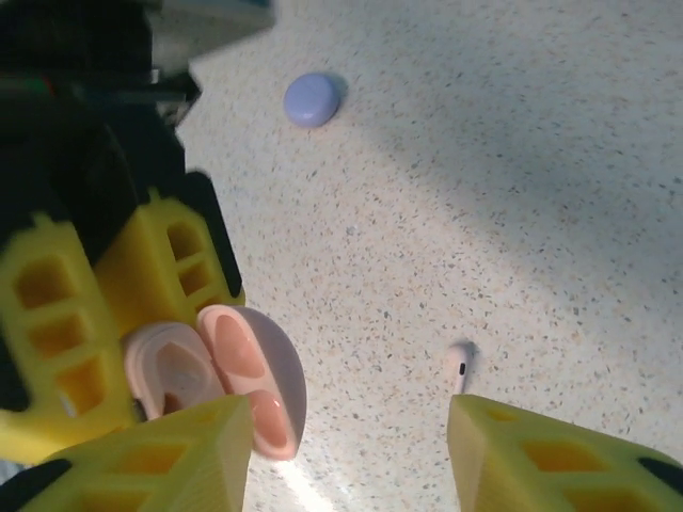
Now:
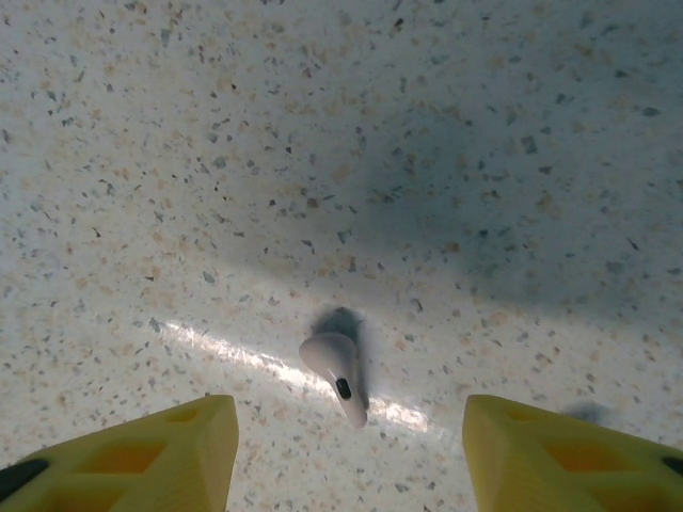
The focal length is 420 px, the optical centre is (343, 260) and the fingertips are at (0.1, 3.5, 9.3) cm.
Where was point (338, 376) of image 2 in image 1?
[462, 362]
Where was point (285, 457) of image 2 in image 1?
[409, 402]
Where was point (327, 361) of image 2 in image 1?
[459, 354]
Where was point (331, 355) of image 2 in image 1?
[462, 353]
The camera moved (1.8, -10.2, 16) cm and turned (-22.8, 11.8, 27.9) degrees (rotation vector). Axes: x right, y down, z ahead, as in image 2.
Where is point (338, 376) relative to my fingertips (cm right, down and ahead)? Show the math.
Same point in image 1: (462, 362)
Lens distortion: small
Without the rotation = (462, 362) rotated by (22.8, -11.8, -27.9) degrees = (368, 153)
Disparity in y = 153 - 376 = -223 px
Pixels from centre = 153 - 260 = -107 px
Depth = (focal length · move down - pixels from centre · move ahead) / disparity = (420 · (-10.2) - (-107) · 16) / (-223) = (-4284 - (-1712)) / (-223) = -2572 / (-223) = 11.5 cm
Right of the camera = (x - centre x) · depth / focal length = (338 - 343) · 11.5 / 420 = -0.1 cm
Down from the camera = (y - centre y) · depth / focal length = (376 - 260) · 11.5 / 420 = 3.2 cm
Offset = (right, down, depth) - fingertips = (-0.1, 3.2, 11.5) - (0.1, 3.5, 9.3) = (-0.2, -0.3, 2.2) cm
Between the fingers? no
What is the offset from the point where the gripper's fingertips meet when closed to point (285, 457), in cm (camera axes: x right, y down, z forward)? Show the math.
Same point in image 1: (409, 402)
Lens distortion: small
Without the rotation = (409, 402) rotated by (22.8, -11.8, -27.9) degrees = (339, 211)
Disparity in y = 211 - 457 = -246 px
Pixels from centre = 211 - 260 = -49 px
Depth = (focal length · move down - pixels from centre · move ahead) / disparity = (420 · (-10.2) - (-49) · 16) / (-246) = (-4284 - (-784)) / (-246) = -3500 / (-246) = 14.2 cm
Right of the camera = (x - centre x) · depth / focal length = (285 - 343) · 14.2 / 420 = -2.0 cm
Down from the camera = (y - centre y) · depth / focal length = (457 - 260) · 14.2 / 420 = 6.7 cm
Offset = (right, down, depth) - fingertips = (-2.0, 6.7, 14.2) - (0.1, 3.5, 9.3) = (-2.1, 3.2, 4.9) cm
Between the fingers? no
